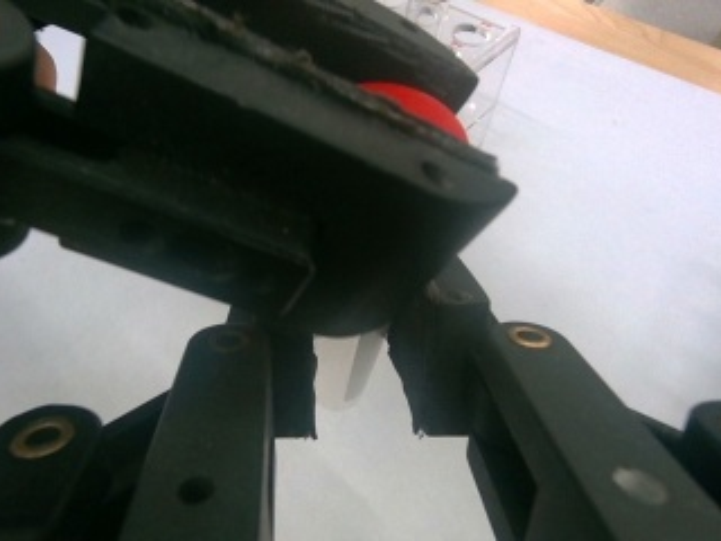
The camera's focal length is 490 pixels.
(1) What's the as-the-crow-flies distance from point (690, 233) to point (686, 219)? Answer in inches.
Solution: 0.4 in.
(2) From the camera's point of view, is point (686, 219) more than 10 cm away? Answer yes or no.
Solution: Yes.
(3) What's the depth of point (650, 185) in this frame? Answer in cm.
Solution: 28.2 cm.
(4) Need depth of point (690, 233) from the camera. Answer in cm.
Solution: 26.4 cm.
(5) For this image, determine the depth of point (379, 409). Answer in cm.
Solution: 19.7 cm.
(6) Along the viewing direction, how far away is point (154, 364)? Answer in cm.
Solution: 19.9 cm.
